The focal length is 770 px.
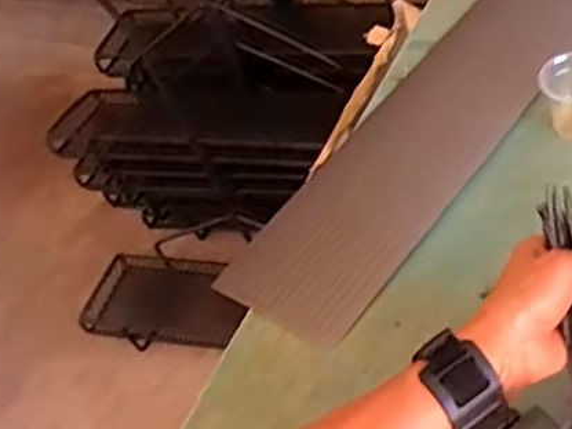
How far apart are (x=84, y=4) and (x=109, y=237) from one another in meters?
0.54

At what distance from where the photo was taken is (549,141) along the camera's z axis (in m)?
0.69

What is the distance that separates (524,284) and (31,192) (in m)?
1.41

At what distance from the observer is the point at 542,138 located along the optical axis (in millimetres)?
689

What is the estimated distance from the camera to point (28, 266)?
64.58 inches

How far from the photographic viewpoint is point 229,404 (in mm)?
629

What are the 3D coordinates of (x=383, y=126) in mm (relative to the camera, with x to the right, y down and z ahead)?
(98, -86, 752)

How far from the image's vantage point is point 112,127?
1417 millimetres

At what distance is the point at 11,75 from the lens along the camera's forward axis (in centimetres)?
191.9

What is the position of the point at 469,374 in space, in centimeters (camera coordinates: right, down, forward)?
(9.7, 8.5, 39.5)

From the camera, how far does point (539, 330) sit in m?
0.41

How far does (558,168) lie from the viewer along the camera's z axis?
663mm

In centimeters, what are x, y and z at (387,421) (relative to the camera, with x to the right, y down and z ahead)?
(5.3, 10.6, 39.1)

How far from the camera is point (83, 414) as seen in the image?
135.4 centimetres
